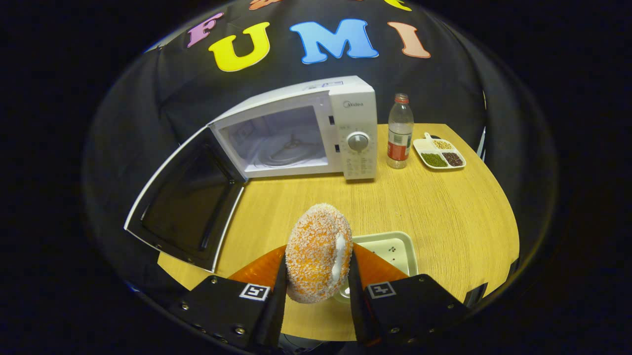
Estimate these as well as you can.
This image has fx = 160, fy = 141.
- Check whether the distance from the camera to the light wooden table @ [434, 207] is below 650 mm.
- Yes.
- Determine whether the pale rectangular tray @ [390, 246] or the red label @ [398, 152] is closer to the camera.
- Going with the pale rectangular tray.
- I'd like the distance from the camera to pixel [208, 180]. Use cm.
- It's roughly 33.3 cm from the lens.
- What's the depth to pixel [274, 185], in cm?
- I'd say 44.2 cm.
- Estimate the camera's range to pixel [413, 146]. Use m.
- Approximately 0.434 m.
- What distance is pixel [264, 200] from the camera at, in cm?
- I'd estimate 40.5 cm.
